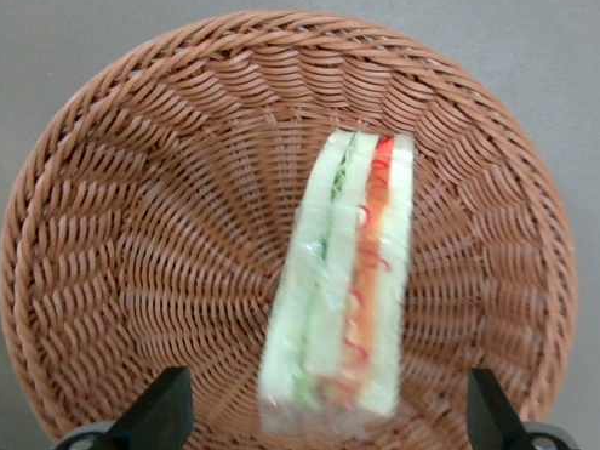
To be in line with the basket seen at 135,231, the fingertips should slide 125 mm to the left.
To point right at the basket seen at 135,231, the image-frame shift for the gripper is up.
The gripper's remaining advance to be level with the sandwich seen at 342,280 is 35 mm.
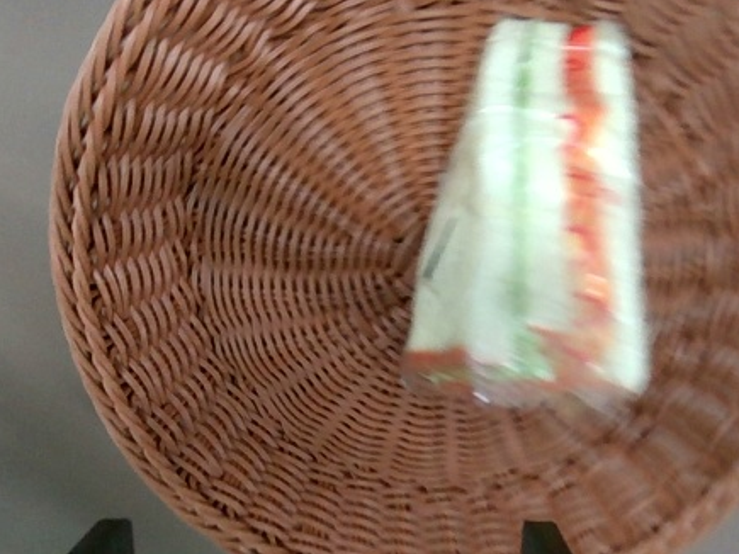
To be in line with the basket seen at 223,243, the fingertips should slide 56 mm to the left.
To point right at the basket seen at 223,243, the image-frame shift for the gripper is up.
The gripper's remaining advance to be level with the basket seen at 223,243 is 135 mm.
